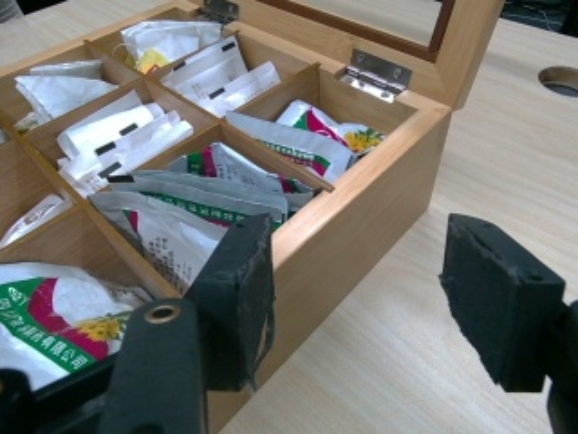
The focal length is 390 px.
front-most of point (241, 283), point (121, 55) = point (241, 283)
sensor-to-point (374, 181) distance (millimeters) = 160
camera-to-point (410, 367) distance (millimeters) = 180
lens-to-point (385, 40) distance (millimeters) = 201
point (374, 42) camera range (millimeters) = 205
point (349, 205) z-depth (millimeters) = 154
